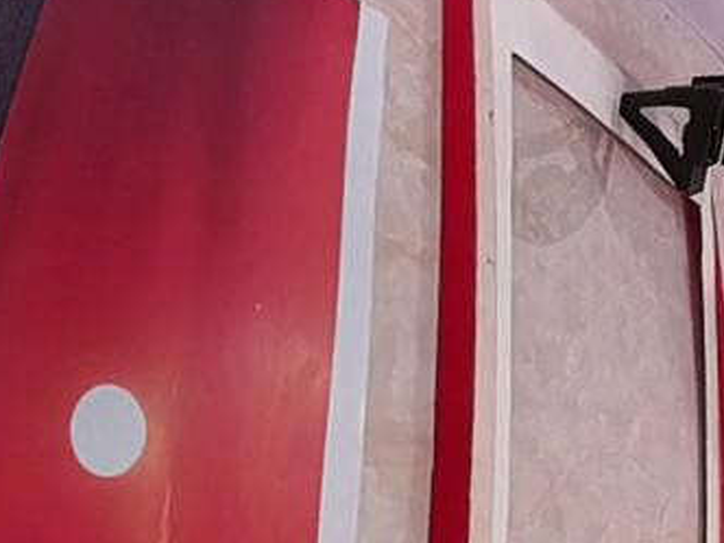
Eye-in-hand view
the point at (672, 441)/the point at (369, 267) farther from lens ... the point at (672, 441)
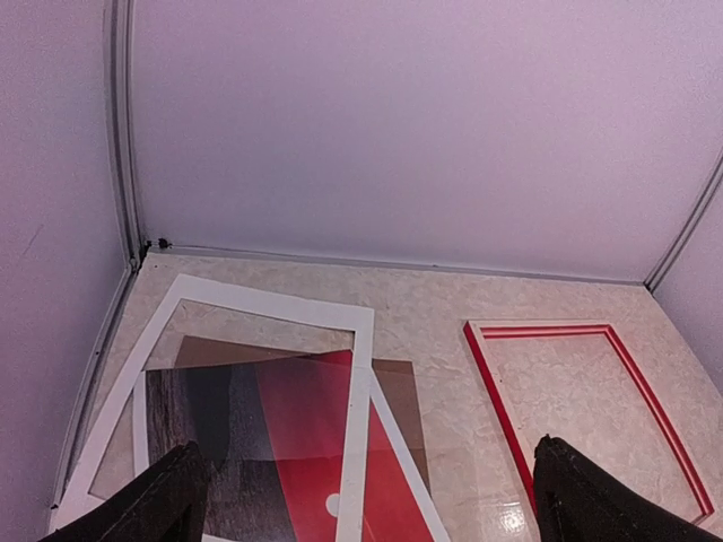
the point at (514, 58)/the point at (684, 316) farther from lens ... the point at (684, 316)
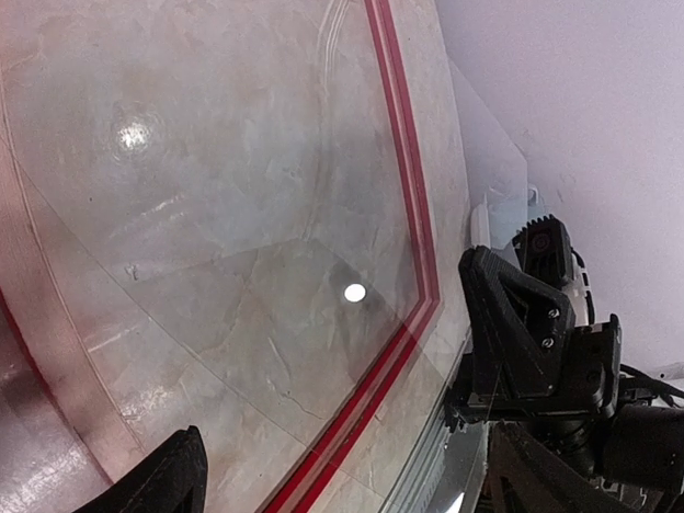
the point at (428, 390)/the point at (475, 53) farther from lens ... the point at (475, 53)
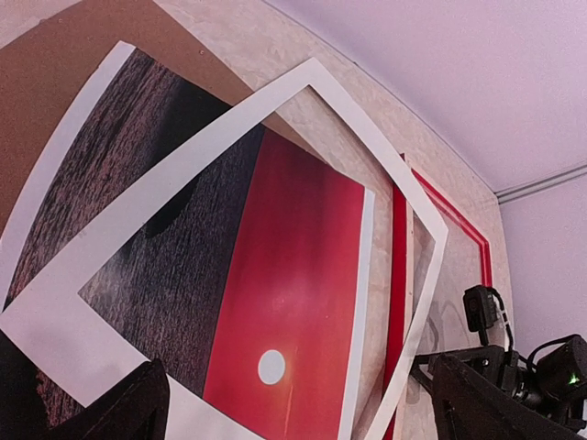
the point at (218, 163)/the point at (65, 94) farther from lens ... the point at (218, 163)
